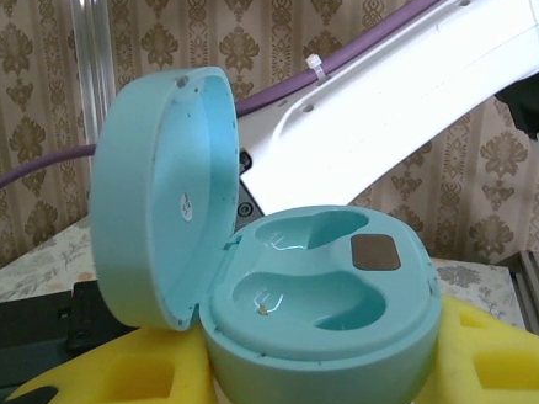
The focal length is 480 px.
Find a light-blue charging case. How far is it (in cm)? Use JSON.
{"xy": [316, 301], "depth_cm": 8.2}
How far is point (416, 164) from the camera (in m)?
0.76
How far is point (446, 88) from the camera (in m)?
0.23
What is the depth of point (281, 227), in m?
0.10
